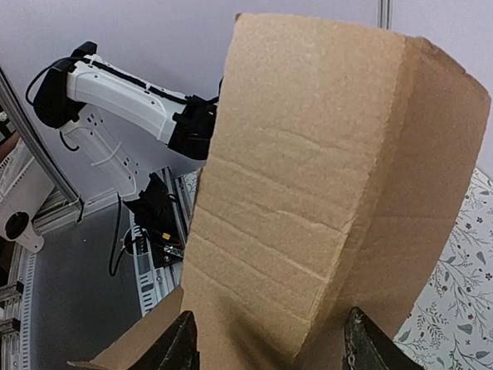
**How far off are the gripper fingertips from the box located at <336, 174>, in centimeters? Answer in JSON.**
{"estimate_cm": 6.0}

